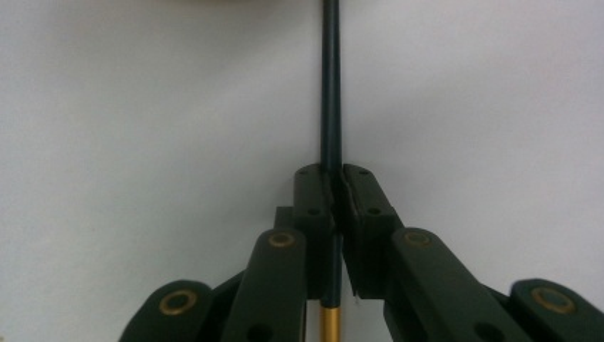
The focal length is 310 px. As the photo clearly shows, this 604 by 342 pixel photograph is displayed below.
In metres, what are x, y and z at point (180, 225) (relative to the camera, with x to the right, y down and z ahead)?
(-0.042, 0.019, 0.106)

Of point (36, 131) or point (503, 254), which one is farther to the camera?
point (503, 254)

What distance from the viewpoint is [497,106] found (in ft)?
0.366

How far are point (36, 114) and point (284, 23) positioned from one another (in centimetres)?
8.5

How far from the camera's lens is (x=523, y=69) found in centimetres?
11.1

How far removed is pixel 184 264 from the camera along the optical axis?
0.353 ft

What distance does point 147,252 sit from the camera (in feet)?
0.348

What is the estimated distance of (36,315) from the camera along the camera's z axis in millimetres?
105

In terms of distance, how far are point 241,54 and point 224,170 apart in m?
0.039

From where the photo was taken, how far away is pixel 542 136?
0.375ft

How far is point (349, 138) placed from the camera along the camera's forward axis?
10.7 centimetres

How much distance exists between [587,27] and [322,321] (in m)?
0.139

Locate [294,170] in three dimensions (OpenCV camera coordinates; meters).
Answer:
(-0.003, 0.000, 0.107)

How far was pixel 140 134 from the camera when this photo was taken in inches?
3.99

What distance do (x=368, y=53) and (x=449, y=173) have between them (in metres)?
0.052
